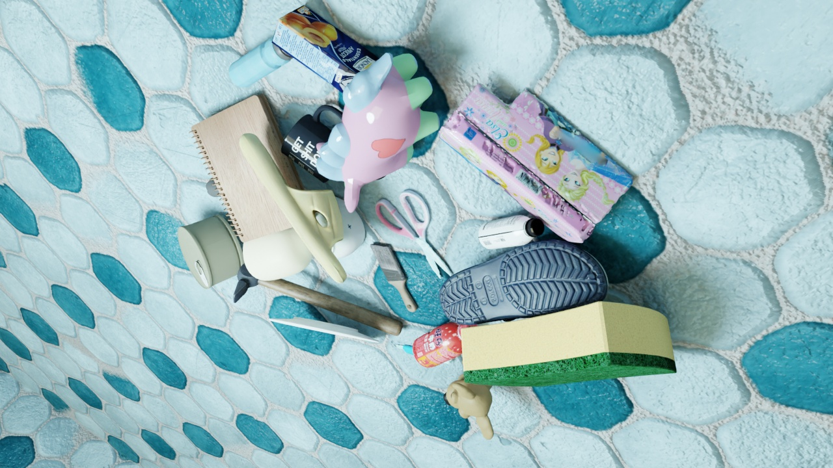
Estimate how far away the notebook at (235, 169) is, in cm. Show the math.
Opposite edges: (229, 106), (283, 230)
Physical size across the line of sight ≈ 22.1 cm
Size in pixels = sqrt((283 - 229)^2 + (230 - 106)^2) = 135 px
Focal length ≈ 600 px
Depth = focal length * physical size / size in pixels = 600 * 22.1 / 135 = 98.2 cm
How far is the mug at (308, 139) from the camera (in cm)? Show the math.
Opposite edges: (331, 105), (316, 178)
Physical size across the line of sight ≈ 11.0 cm
Size in pixels = sqrt((331 - 316)^2 + (178 - 105)^2) = 75 px
Depth = focal length * physical size / size in pixels = 600 * 11.0 / 75 = 88.0 cm
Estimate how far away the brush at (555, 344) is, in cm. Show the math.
Opposite edges: (461, 356), (671, 335)
Physical size across the line of sight ≈ 29.2 cm
Size in pixels = sqrt((671 - 461)^2 + (356 - 335)^2) = 211 px
Depth = focal length * physical size / size in pixels = 600 * 29.2 / 211 = 83.0 cm
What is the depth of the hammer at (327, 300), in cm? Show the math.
Opposite edges: (235, 287), (401, 322)
Physical size across the line of sight ≈ 31.4 cm
Size in pixels = sqrt((401 - 235)^2 + (322 - 287)^2) = 170 px
Depth = focal length * physical size / size in pixels = 600 * 31.4 / 170 = 110.8 cm
